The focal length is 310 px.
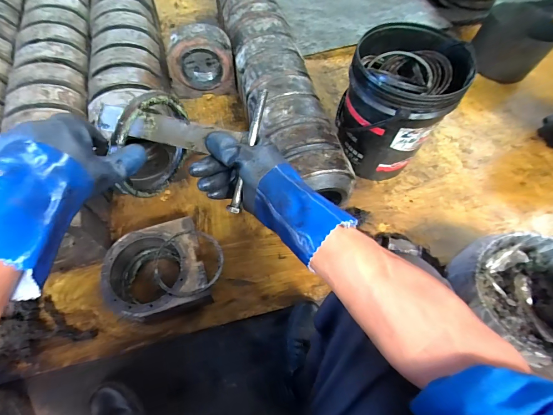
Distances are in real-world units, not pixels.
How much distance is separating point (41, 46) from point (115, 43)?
0.719 feet

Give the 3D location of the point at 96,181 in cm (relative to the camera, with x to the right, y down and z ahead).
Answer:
(-18.1, -2.6, 31.1)

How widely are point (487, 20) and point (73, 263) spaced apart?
184.8cm

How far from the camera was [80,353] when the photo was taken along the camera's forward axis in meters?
0.772

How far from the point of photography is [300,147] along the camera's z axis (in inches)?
31.92

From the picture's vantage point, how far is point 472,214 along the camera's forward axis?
1051 millimetres

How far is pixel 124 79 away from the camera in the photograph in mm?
931

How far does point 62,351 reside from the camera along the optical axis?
0.771 metres

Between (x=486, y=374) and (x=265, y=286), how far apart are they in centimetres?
66.4

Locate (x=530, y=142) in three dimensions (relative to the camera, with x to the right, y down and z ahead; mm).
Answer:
(1071, -273, 1303)

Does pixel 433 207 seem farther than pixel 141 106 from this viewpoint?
Yes

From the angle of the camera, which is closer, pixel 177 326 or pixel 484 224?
pixel 177 326

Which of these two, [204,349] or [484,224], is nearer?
[204,349]

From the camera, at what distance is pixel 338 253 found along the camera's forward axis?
1.064 ft

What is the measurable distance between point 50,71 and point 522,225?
1.596 m

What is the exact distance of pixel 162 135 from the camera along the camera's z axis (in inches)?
16.10

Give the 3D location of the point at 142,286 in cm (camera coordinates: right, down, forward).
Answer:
(-37.2, 21.9, 85.6)

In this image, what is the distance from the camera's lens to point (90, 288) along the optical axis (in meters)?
0.860

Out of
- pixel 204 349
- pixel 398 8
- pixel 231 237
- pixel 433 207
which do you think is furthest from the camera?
pixel 398 8

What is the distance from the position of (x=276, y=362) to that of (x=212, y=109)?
3.060ft

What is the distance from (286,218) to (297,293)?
58.0 cm

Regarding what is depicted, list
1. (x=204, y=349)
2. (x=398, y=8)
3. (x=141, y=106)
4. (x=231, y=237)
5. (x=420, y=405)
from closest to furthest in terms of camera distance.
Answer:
1. (x=420, y=405)
2. (x=141, y=106)
3. (x=204, y=349)
4. (x=231, y=237)
5. (x=398, y=8)

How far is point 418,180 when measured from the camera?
3.630ft
